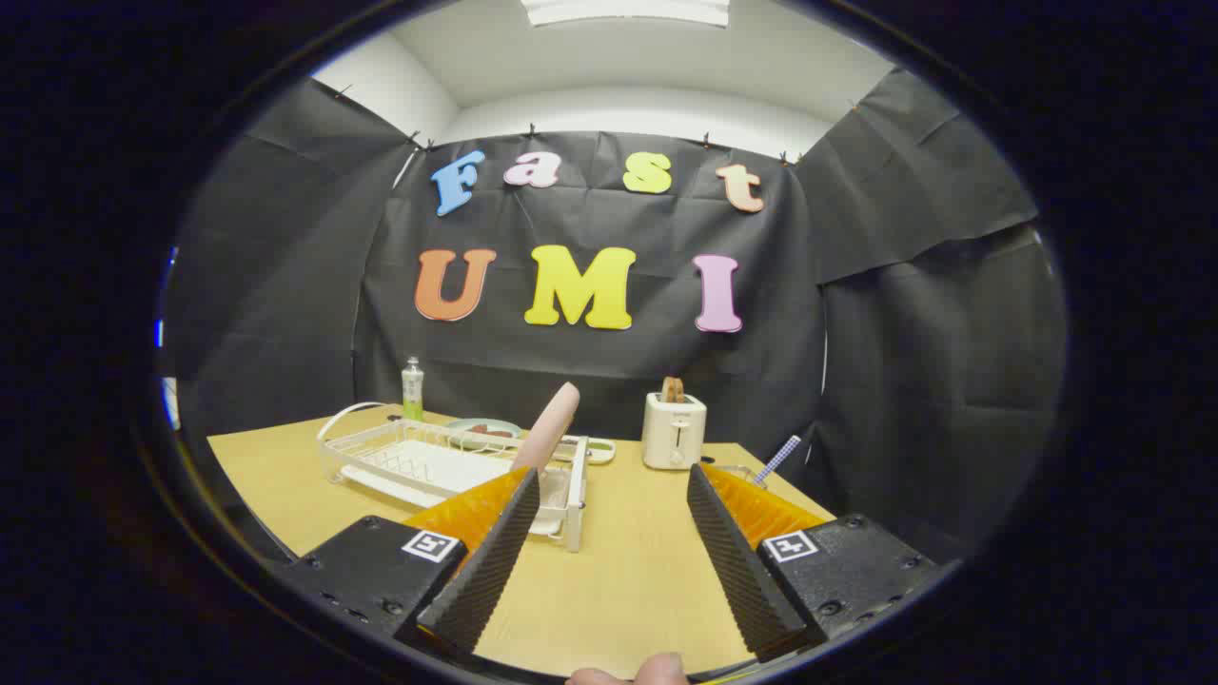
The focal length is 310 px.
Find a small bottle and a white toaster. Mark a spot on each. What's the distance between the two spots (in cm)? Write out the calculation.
Small bottle: pixel (412, 374), depth ~ 64.6 cm
White toaster: pixel (674, 420), depth ~ 61.4 cm
Offset in the image plane ~ 64.2 cm
Depth offset = 64.6 - 61.4 = 3.2 cm
Straight-line distance = sqrt(offset in the image plane**2 + depth offset**2) = sqrt(64.2**2 + 3.2**2) = 64.3 cm
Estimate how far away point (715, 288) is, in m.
1.000
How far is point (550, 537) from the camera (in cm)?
30.8
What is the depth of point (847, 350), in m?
0.829
